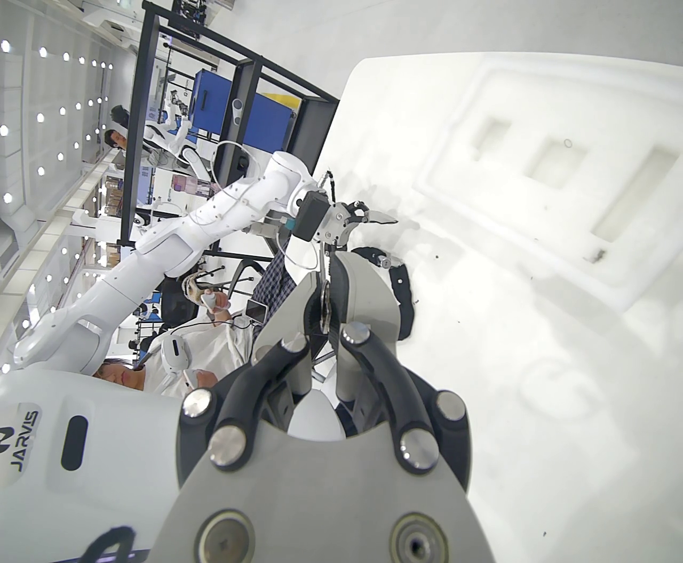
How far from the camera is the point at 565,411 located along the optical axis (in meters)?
0.27

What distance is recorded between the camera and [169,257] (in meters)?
0.54

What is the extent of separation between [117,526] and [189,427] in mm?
367

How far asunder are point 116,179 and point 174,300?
407.7cm

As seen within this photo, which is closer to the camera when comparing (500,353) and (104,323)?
(500,353)

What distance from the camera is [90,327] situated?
1.560 ft

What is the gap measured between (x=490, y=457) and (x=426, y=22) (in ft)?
5.61

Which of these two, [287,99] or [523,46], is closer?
[523,46]

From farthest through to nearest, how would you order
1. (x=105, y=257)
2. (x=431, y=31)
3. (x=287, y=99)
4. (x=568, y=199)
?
(x=105, y=257) → (x=287, y=99) → (x=431, y=31) → (x=568, y=199)

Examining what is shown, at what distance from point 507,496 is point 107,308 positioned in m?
0.74

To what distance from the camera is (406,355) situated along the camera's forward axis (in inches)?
17.47

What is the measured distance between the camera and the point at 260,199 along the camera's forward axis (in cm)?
48.7

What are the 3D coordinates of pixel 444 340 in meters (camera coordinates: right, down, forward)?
(0.172, 0.109, 0.394)

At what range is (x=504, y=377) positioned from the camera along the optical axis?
32.2 centimetres

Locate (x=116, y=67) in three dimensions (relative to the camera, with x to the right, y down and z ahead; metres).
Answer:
(-4.033, -3.774, 4.283)

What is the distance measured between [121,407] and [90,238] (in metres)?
6.37

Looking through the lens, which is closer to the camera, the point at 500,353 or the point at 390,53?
the point at 500,353

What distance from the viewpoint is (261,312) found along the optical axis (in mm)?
1001

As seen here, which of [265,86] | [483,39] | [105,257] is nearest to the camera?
[483,39]

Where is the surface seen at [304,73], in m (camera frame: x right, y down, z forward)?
(-0.262, -1.721, 2.139)

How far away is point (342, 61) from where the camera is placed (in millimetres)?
1694

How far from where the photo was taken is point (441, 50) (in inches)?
42.43

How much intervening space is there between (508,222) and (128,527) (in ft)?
1.87
